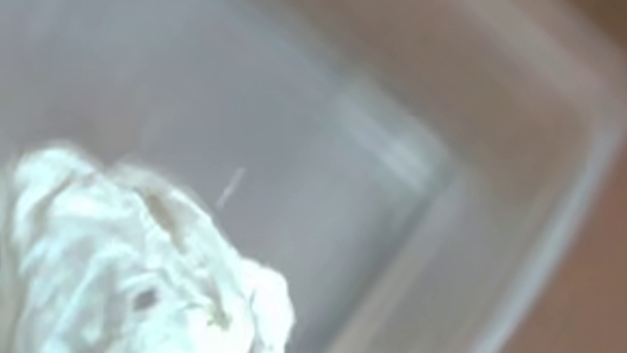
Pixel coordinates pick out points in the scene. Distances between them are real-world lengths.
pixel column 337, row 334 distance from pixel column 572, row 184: 17 cm.
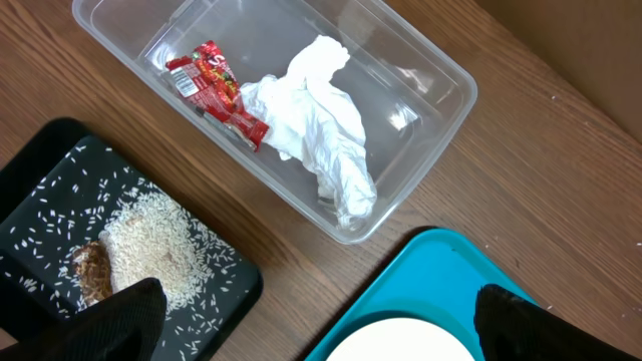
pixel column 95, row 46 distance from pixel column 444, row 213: 45 cm.
